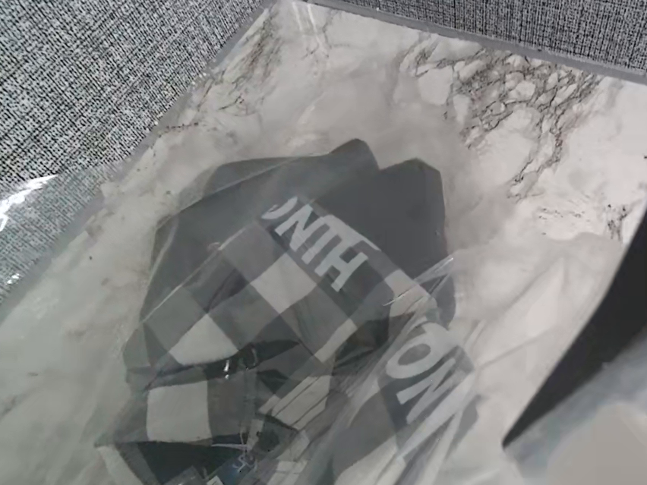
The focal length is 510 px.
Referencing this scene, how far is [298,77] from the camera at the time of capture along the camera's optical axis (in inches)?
23.50

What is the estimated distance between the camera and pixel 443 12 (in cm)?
64.3

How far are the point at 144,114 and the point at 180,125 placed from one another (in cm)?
4.7

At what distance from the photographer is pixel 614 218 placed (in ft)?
1.373

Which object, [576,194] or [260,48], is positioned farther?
[260,48]

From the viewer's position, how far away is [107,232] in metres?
0.535

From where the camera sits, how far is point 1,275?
0.534 metres

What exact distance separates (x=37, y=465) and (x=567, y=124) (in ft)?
1.768

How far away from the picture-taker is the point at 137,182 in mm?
562

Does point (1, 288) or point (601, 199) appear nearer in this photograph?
point (601, 199)

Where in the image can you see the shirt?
(288, 340)

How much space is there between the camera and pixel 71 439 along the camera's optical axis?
429mm

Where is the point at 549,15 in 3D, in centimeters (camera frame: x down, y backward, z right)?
(-23.8, -56.1, 25.7)

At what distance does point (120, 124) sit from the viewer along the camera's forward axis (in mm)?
611

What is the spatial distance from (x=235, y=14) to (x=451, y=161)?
34.4 cm

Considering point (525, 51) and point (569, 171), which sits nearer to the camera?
point (569, 171)

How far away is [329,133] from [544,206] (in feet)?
0.751

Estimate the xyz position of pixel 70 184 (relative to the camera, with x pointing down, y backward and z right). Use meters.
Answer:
(-0.050, -0.578, -0.245)
